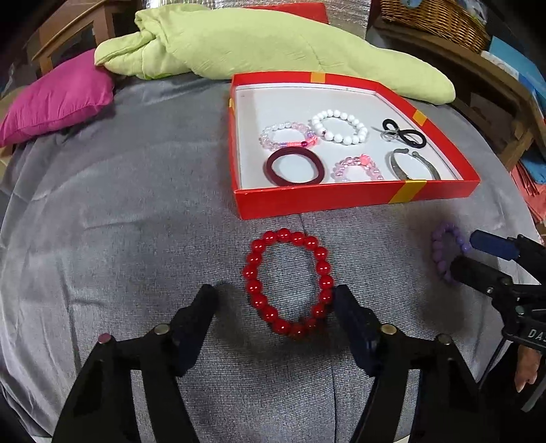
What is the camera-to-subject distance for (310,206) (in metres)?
0.15

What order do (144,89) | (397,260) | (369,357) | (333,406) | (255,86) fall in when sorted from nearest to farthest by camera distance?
(369,357) < (333,406) < (397,260) < (255,86) < (144,89)

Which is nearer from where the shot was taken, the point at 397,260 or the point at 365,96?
the point at 397,260

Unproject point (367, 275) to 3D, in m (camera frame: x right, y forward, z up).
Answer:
(0.063, 0.128, -0.028)

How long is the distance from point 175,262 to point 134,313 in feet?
0.15

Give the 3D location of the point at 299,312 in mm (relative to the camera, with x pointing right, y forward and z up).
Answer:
(16, 116, -46)

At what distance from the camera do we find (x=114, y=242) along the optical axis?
13.7 cm

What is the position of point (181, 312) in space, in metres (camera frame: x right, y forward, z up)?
(-0.042, 0.085, -0.036)

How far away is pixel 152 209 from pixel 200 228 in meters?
0.05

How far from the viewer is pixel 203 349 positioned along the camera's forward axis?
0.10m

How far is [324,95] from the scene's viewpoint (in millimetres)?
261

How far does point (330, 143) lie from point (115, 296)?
0.23 m

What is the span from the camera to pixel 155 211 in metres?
0.15

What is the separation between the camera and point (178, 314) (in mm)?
83

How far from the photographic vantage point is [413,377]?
0.09m

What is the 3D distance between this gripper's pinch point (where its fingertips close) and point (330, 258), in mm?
42

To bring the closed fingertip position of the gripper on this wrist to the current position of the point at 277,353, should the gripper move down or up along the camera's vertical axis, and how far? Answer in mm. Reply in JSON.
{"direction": "down", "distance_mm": 33}

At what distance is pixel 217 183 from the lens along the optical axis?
0.17 m

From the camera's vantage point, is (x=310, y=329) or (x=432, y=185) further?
(x=432, y=185)

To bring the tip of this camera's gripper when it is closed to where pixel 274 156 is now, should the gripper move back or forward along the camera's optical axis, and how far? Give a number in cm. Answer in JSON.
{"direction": "forward", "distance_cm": 4.3}

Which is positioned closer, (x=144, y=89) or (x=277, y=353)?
(x=277, y=353)

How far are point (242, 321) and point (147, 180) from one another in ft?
0.53

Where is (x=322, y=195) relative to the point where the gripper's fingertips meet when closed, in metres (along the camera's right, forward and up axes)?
(0.033, 0.004, 0.061)

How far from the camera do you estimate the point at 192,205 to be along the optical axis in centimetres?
15.6

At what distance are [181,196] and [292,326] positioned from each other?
132 millimetres

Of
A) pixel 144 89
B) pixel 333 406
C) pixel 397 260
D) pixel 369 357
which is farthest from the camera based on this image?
pixel 144 89

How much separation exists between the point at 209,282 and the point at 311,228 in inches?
3.03
